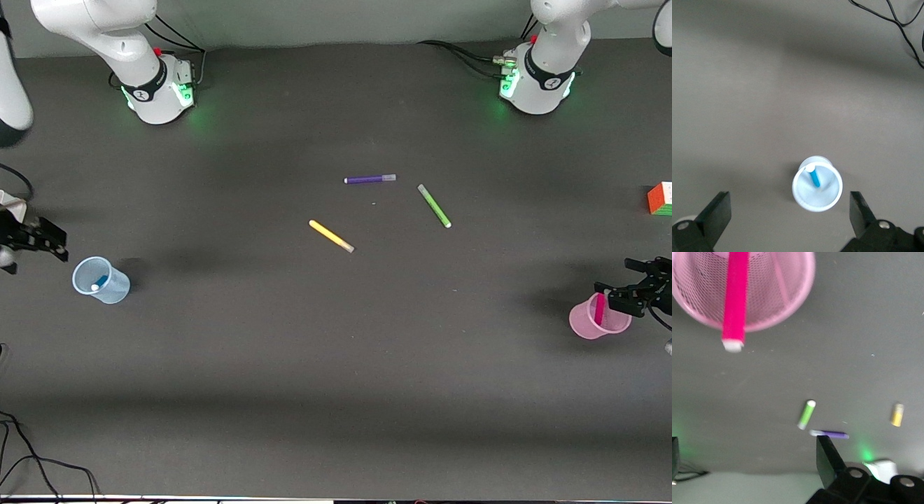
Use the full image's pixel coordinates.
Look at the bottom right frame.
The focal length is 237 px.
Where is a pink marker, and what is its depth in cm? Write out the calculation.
Pixel: (735, 279)
Endpoints: (726, 282), (748, 283)
Apparent size = sqrt((748 - 726)**2 + (283 - 282)**2) = 22 px
Actual size ~ 1.4 cm
Depth = focal length * actual size / apparent size = 237 * 1.4 / 22 = 15.1 cm
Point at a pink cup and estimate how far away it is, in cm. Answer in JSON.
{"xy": [688, 279], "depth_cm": 16.9}
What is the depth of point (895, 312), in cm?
31.9
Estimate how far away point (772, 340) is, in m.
0.337
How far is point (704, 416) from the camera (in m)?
0.494
